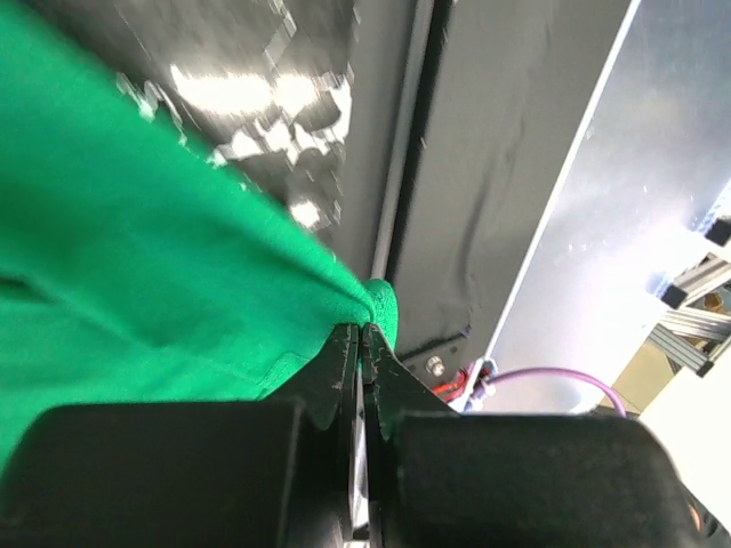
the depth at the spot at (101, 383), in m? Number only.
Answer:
0.19
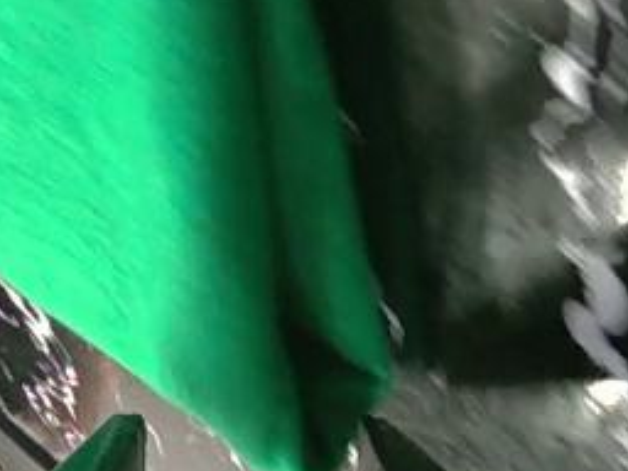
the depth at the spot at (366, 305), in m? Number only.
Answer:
0.13
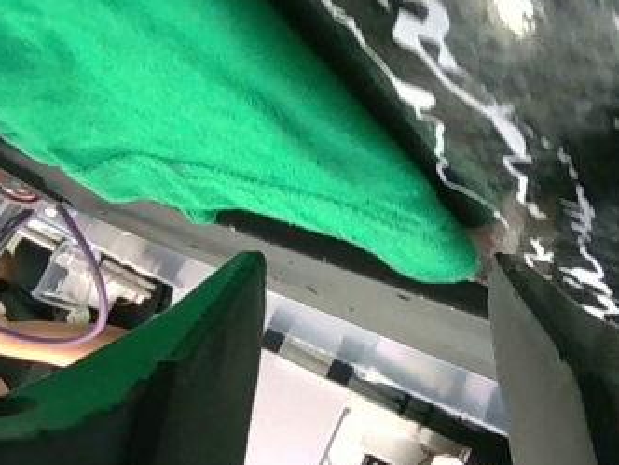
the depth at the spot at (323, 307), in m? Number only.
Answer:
0.40
